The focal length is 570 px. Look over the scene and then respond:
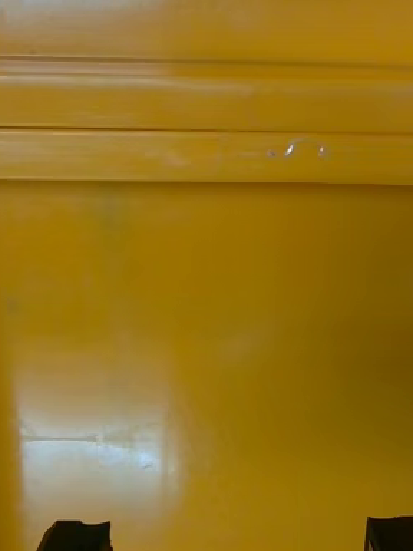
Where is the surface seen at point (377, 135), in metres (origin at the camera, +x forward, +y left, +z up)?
(0.163, -0.051, 0.041)

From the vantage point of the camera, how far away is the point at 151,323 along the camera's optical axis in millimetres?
258

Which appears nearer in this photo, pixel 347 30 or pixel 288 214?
pixel 347 30

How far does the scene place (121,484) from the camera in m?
0.29

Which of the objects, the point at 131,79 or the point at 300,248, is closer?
the point at 131,79

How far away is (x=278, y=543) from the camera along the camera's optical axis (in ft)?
0.98

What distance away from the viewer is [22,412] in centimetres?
27.8

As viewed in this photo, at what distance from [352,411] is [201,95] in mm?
175

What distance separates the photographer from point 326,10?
0.21 m

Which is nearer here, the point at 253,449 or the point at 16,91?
the point at 16,91

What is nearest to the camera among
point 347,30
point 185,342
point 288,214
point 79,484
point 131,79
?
point 131,79

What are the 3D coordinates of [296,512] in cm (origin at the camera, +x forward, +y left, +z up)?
(29.1, -4.7, -12.4)

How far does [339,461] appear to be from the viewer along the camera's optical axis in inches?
11.01

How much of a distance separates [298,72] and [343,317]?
0.354ft

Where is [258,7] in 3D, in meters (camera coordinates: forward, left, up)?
(0.212, -0.020, 0.102)

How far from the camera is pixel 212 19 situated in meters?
0.21

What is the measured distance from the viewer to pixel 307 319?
25.4cm

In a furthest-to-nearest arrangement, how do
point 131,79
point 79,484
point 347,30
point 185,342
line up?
point 79,484, point 185,342, point 347,30, point 131,79

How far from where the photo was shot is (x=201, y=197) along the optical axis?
0.24 m

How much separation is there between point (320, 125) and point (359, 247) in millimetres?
91

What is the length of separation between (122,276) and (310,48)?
0.402 ft
